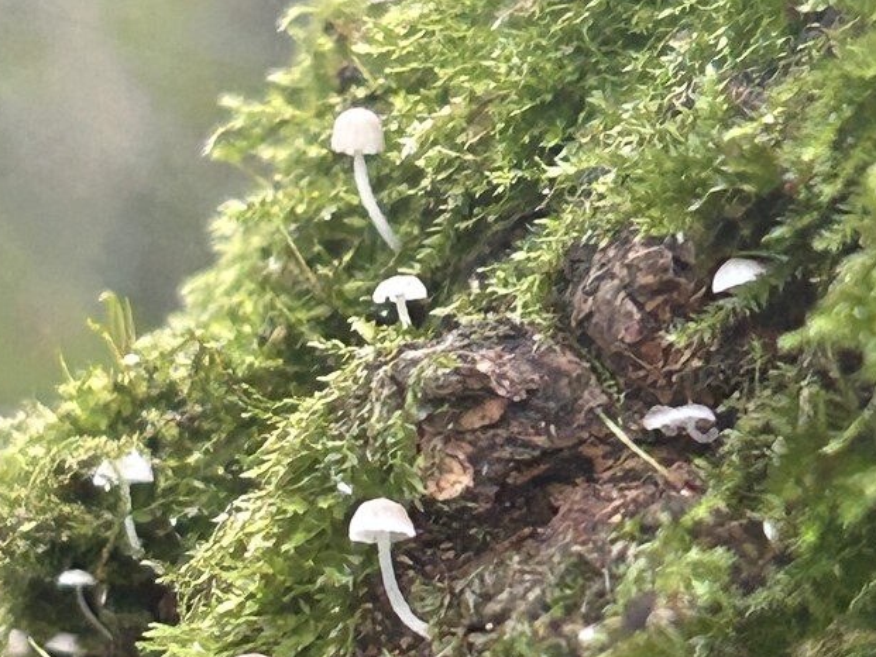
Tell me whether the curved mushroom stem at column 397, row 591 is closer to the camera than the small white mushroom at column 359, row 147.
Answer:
yes
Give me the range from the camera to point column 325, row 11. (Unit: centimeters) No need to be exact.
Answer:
Roughly 19 cm from the viewpoint.
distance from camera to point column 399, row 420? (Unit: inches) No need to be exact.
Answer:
Around 5 in.
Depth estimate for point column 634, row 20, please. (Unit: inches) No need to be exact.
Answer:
Point column 634, row 20 sits about 6 in away.
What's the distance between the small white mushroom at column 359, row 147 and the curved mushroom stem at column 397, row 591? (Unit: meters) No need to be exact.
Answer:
Looks like 0.06 m.
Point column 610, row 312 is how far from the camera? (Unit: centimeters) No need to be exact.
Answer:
12 cm from the camera.
